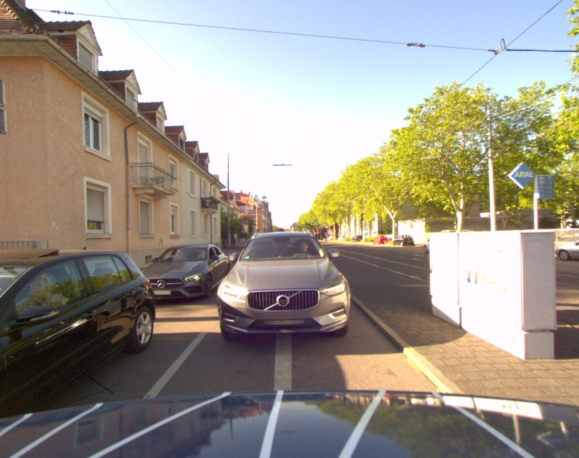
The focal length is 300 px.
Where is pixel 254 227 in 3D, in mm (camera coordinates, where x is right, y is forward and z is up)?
(-8486, 70568, 337)

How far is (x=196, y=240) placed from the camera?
2481 centimetres

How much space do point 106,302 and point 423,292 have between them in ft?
23.8

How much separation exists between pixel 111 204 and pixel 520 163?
1322 inches

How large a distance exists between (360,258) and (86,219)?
14326 millimetres

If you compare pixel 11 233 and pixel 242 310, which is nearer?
pixel 242 310

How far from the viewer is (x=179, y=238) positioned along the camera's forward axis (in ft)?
67.8

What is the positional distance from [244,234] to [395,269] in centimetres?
4534

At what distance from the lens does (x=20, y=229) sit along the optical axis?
899 centimetres

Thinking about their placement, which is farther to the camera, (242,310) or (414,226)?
(414,226)

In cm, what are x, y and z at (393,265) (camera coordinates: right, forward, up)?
(500, 1477, -178)

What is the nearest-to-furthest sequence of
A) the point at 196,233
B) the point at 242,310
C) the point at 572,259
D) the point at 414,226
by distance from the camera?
1. the point at 242,310
2. the point at 572,259
3. the point at 196,233
4. the point at 414,226

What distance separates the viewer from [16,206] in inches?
354

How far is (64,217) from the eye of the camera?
9.84m

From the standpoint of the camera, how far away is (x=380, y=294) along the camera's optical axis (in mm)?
7679

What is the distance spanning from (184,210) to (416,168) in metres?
22.7

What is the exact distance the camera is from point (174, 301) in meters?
6.96

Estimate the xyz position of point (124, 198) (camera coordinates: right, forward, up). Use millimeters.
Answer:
(-7596, 13672, 1386)

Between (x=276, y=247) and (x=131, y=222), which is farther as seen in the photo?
(x=131, y=222)

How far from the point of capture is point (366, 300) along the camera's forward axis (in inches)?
284

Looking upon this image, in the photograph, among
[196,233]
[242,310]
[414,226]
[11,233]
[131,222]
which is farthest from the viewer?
[414,226]

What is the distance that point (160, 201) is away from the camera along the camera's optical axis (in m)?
17.1

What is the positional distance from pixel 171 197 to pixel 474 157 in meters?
29.2
